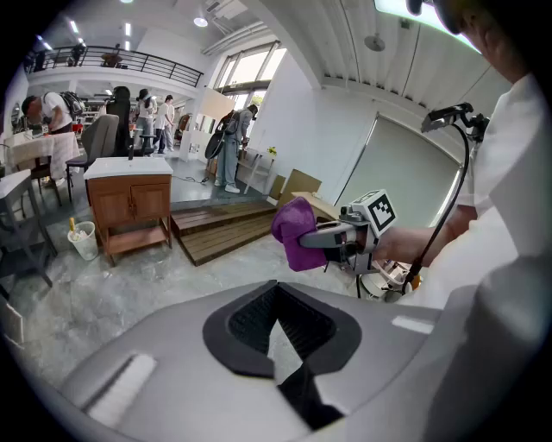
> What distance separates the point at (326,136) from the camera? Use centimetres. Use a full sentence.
In camera coordinates, the point at (326,136) has a depth of 212.3 centimetres.
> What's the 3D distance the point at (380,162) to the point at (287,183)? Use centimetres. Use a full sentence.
Taking depth into account, the point at (380,162) and the point at (287,183) are 184.2 centimetres apart.
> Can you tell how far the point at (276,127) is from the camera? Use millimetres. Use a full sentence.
The point at (276,127) lies at roughly 2598 millimetres from the camera.
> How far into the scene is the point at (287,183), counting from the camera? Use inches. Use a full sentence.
Measured from the camera, the point at (287,183) is 106.6 inches away.
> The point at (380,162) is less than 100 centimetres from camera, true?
no
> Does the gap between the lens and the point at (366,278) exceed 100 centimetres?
yes
